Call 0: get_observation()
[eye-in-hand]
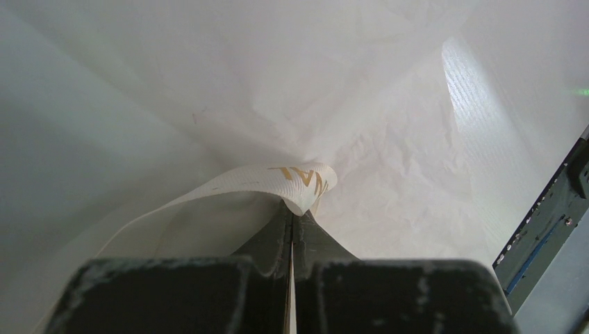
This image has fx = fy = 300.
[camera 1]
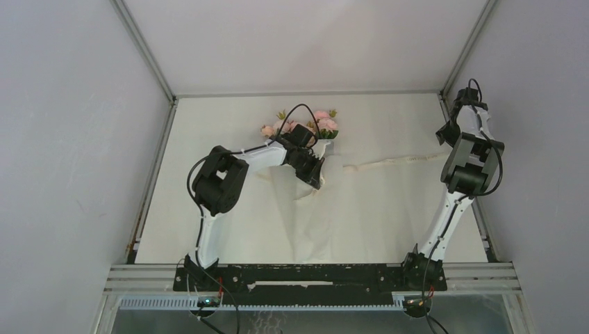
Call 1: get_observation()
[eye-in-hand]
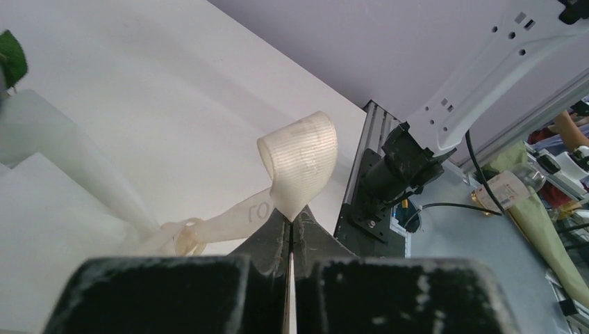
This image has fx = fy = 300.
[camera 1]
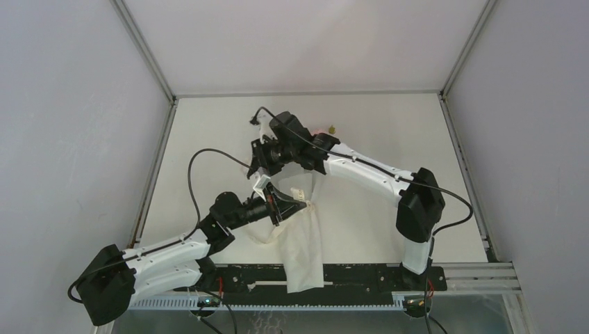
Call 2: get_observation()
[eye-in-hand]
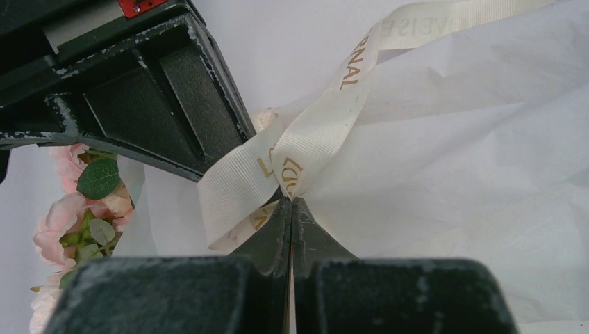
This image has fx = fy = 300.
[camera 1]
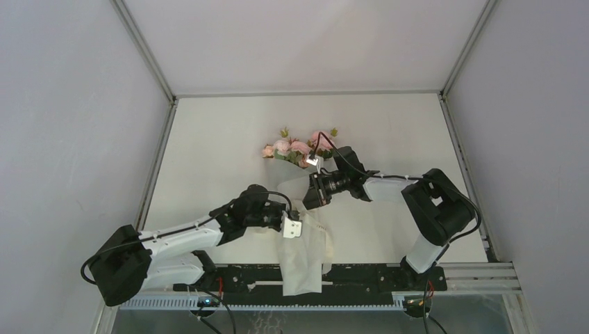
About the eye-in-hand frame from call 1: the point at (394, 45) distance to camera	656 mm
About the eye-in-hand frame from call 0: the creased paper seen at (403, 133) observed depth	173 mm
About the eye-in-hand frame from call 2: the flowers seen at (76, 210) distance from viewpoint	252 mm
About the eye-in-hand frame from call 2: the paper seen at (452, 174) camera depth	140 mm
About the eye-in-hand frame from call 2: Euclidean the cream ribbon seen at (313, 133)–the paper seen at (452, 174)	69 mm
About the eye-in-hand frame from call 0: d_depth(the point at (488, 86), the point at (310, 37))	70 mm
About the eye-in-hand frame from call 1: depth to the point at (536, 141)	1144 mm
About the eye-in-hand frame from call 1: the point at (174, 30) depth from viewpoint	534 mm
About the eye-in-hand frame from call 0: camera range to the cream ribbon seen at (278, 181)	131 mm
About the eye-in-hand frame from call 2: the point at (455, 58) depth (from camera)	139 mm
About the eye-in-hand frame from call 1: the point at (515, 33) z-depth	279 mm
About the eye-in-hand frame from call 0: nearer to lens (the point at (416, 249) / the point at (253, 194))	the point at (253, 194)
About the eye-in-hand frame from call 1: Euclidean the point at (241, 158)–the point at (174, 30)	294 mm
